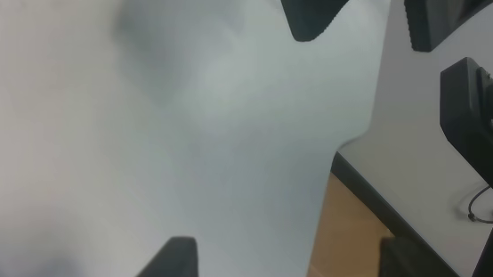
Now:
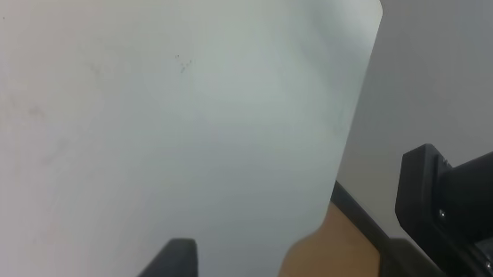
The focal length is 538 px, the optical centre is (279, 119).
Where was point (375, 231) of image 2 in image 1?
[378, 206]
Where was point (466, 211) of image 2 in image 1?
out of view
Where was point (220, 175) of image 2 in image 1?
[259, 59]
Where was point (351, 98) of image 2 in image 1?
[382, 10]
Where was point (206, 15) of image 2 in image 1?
out of view
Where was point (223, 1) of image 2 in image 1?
out of view
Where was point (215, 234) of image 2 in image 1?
[260, 121]
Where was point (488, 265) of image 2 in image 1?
out of view
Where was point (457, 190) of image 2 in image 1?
out of view
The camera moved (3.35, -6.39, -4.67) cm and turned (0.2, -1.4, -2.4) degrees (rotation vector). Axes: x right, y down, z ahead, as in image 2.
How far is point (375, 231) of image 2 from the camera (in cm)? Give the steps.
Match in image 1: (378, 206)
Lens distortion: small
Corrected for the turn = (378, 206) rotated by (-0.2, 1.4, 2.4) degrees = (388, 213)
Shift in y = 213 - 231 = -18 px
Pixels from centre = 213 - 119 = 94 px
Depth = (focal length · move down - pixels from centre · move ahead) / shift = (538 · (-6.39) - 94 · (-4.67)) / (-18) = (-3437.82 - (-438.98)) / (-18) = -2998.84 / (-18) = 166.6 cm
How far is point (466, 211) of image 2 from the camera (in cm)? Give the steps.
Match in image 1: out of view, so can't triangulate
Estimated depth ≈ 43.1 cm
